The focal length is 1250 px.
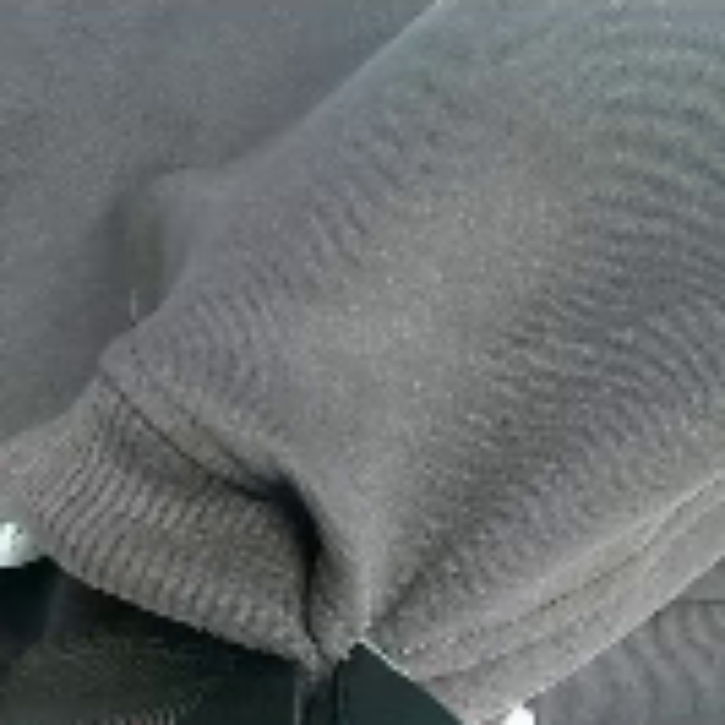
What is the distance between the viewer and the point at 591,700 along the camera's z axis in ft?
1.31

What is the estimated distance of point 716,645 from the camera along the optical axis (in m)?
0.40

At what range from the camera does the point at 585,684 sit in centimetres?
40.0

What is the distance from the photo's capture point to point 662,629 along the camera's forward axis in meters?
0.40
